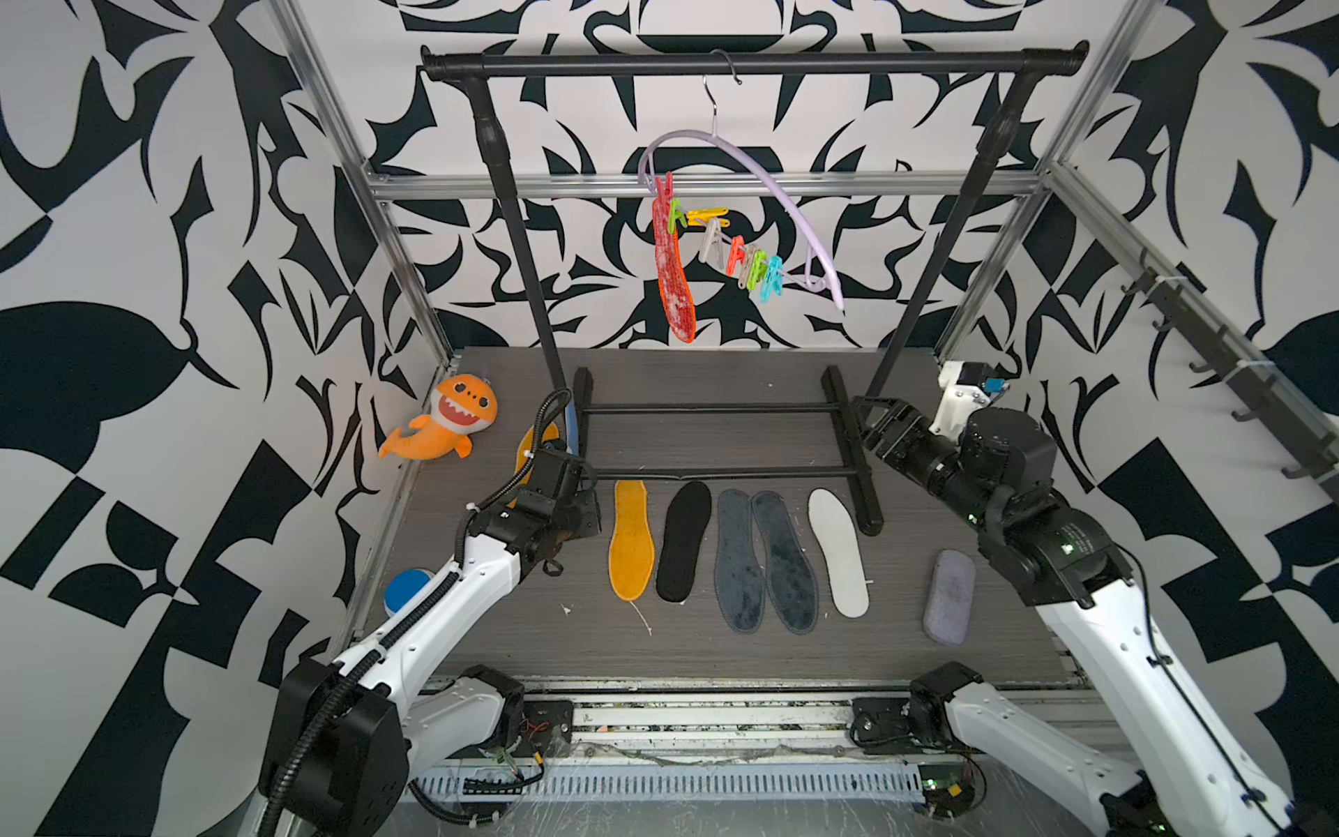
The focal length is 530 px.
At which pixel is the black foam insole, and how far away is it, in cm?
(690, 512), 97.9 cm
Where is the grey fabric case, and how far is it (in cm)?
(947, 608), 83.5 cm
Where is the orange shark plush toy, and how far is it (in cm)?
(464, 405), 102.5 cm
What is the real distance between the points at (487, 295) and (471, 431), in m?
0.31
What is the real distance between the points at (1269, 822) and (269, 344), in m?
1.11
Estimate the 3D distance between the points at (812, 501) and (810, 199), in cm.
56.0
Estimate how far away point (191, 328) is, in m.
0.61
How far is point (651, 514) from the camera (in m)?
0.98
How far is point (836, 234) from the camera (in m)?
1.05
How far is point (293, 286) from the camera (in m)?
0.77
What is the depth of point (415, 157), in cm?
90.1
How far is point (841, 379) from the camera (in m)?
1.16
